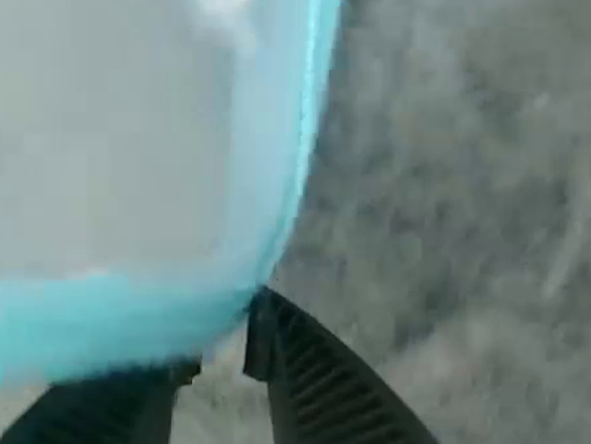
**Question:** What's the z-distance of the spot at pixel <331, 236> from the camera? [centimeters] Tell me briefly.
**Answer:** The depth of the spot at pixel <331, 236> is 15.6 cm.

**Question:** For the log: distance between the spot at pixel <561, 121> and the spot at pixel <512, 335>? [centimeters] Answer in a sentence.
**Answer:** The distance of the spot at pixel <561, 121> from the spot at pixel <512, 335> is about 5.8 cm.

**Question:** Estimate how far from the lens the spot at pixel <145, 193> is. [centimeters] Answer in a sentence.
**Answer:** The spot at pixel <145, 193> has a depth from the camera of 14.7 cm.

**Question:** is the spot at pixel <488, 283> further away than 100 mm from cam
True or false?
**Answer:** True.

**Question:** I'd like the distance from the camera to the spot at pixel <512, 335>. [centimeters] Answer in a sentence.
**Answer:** The camera sees the spot at pixel <512, 335> at a depth of 16.6 cm.

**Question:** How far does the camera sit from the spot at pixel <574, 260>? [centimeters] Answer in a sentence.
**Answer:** The spot at pixel <574, 260> has a depth from the camera of 16.4 cm.

